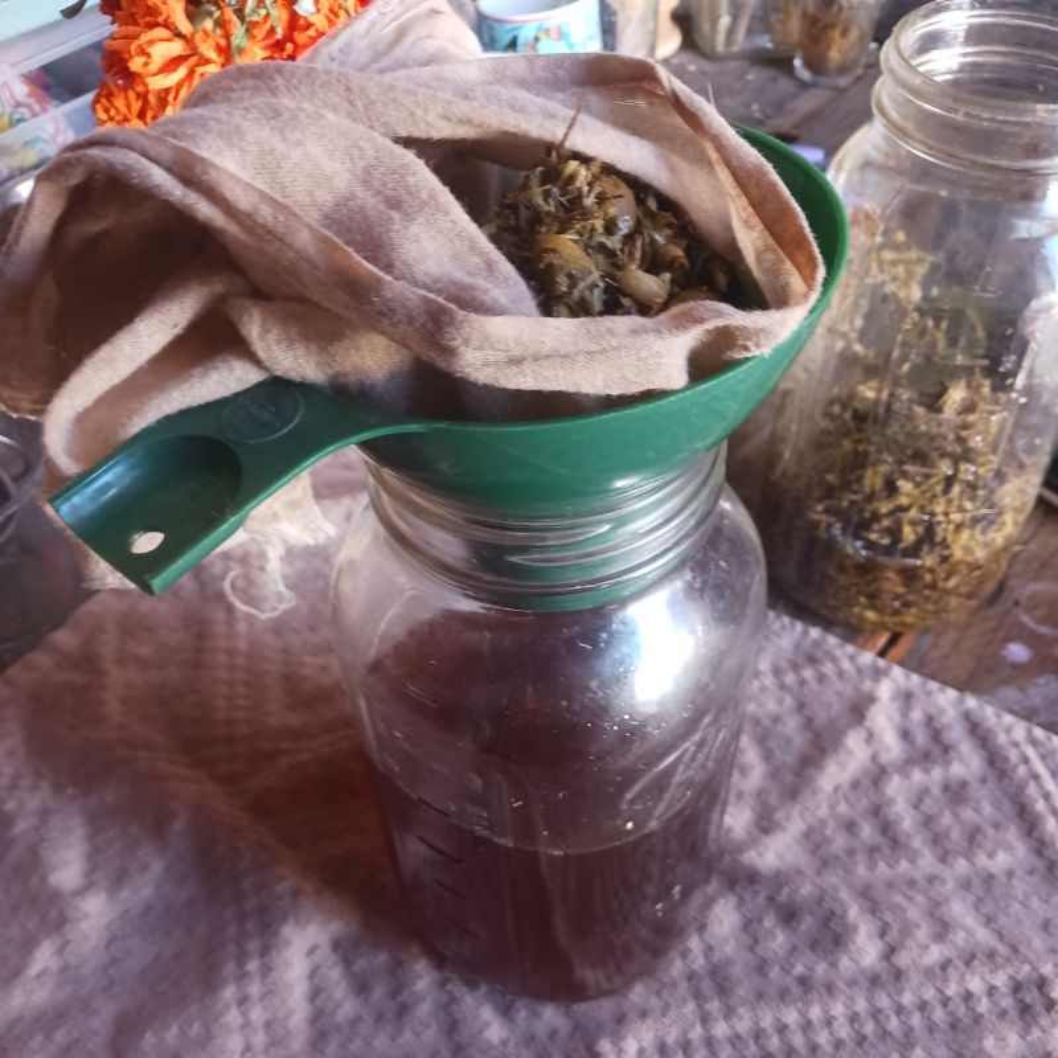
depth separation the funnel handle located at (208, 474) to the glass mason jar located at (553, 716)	16 centimetres
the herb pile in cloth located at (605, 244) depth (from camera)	41 centimetres
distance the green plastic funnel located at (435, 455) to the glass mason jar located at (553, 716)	16 centimetres
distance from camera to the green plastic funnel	39 centimetres
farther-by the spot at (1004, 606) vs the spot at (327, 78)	30 centimetres
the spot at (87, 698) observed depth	67 centimetres
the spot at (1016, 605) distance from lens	69 centimetres
